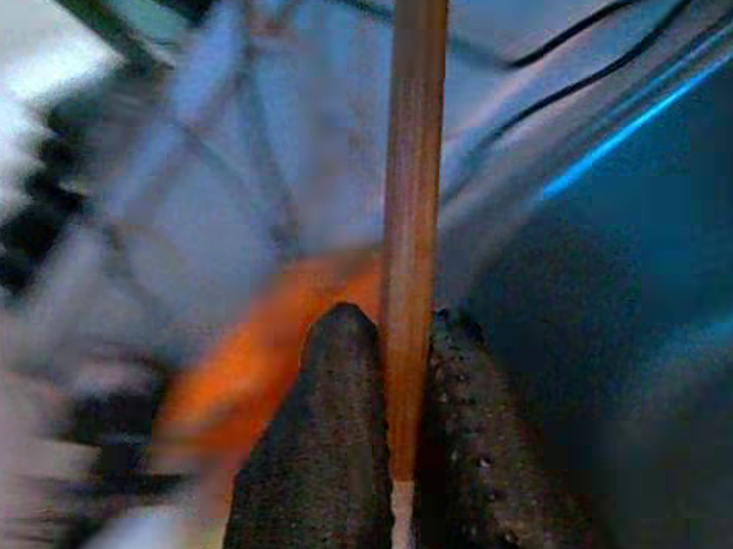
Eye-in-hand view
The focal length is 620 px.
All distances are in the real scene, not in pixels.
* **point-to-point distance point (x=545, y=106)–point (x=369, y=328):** 38.7 cm
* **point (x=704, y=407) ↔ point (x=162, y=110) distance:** 44.7 cm
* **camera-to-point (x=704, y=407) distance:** 38.1 cm
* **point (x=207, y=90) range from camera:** 47.7 cm
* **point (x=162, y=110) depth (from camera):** 49.8 cm
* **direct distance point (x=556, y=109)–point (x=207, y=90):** 26.0 cm
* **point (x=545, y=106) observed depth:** 43.4 cm
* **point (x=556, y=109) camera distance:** 43.0 cm
